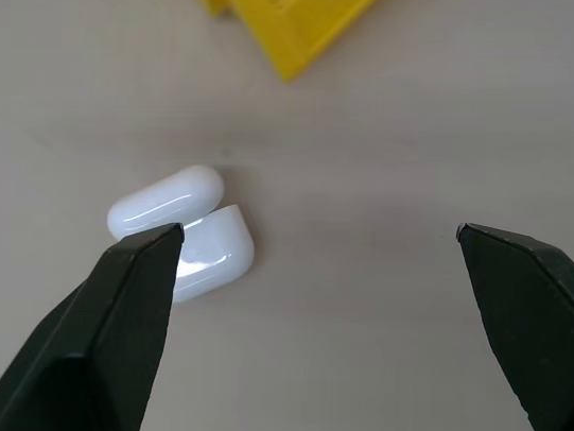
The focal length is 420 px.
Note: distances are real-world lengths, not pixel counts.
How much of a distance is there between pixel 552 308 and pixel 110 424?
7.4 cm

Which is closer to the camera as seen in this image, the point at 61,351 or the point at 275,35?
the point at 61,351

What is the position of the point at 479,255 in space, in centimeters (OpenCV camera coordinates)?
(4.2, 0.9, 9.2)

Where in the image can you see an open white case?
[189,230]

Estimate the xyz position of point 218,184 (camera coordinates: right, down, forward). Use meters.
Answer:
(-0.027, -0.012, 0.163)

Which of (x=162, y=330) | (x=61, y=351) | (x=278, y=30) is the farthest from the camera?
(x=278, y=30)

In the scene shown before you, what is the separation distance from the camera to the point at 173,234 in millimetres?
91

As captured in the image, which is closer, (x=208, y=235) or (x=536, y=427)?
(x=536, y=427)

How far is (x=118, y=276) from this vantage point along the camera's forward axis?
0.228ft

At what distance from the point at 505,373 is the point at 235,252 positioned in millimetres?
106

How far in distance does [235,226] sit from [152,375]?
0.09m

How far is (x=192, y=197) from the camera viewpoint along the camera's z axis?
6.27 inches

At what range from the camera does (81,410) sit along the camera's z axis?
0.202ft

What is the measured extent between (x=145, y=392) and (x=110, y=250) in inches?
1.03

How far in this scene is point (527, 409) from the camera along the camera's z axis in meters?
0.07

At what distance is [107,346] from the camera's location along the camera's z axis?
0.06 metres

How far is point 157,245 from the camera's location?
0.268ft

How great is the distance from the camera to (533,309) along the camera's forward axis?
74 mm
